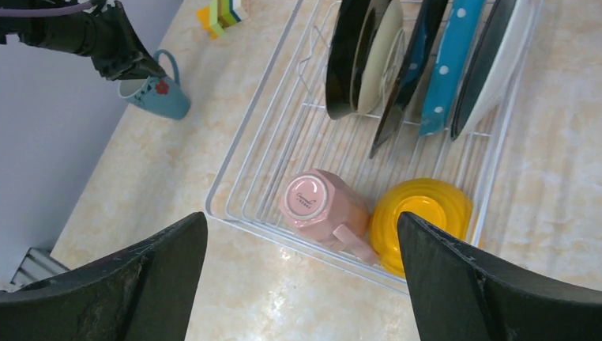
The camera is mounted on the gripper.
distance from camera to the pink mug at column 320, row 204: 34 centimeters
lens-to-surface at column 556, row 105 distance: 41 centimeters
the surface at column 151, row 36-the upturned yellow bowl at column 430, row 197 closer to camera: the upturned yellow bowl at column 430, row 197
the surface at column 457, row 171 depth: 43 centimeters
